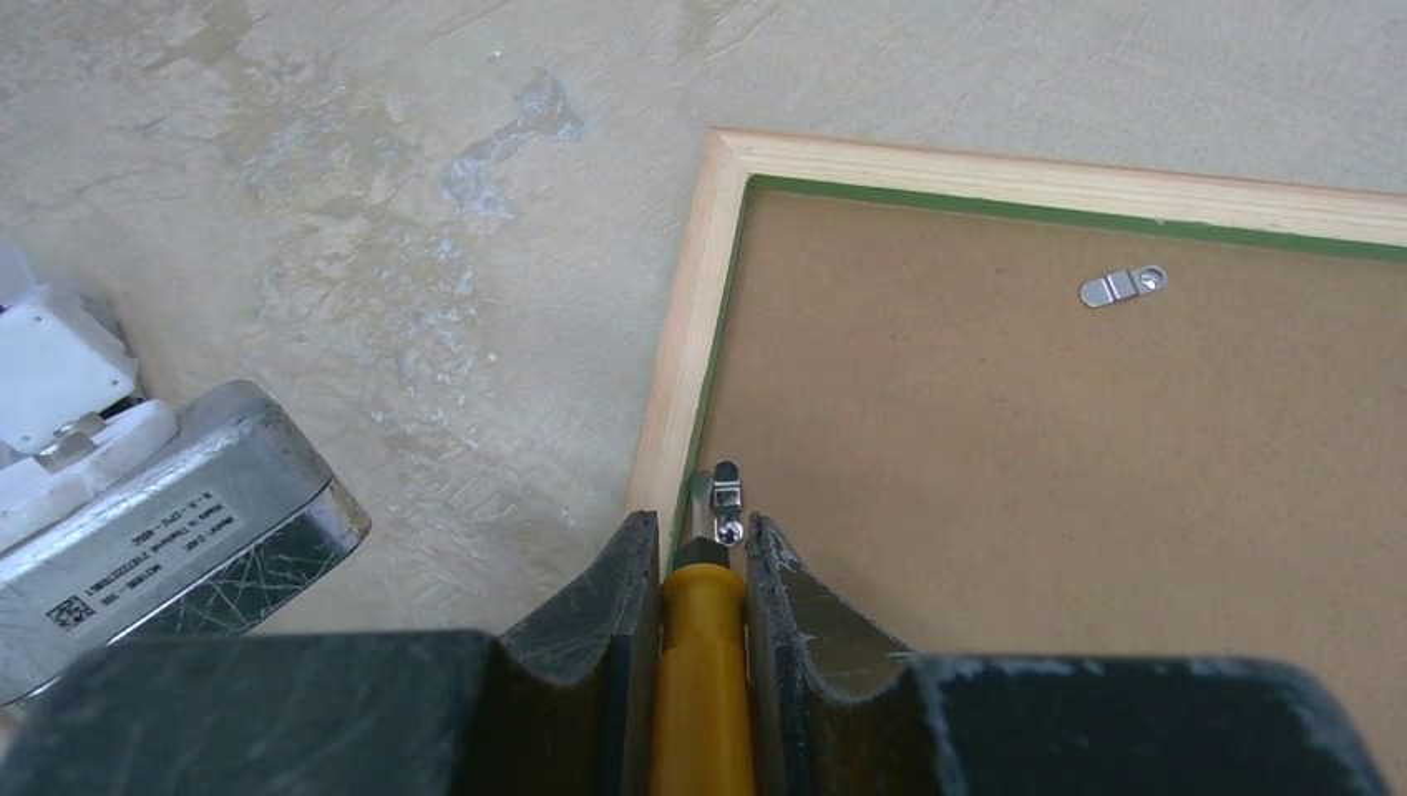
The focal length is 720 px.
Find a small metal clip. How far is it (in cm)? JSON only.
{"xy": [1130, 282], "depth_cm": 20.7}
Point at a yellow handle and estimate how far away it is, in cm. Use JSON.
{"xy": [701, 763], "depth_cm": 8.8}
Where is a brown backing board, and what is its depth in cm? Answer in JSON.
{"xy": [1067, 476], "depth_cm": 19.5}
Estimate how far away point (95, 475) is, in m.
0.085
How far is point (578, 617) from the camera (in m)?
0.088
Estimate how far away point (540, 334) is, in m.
0.226
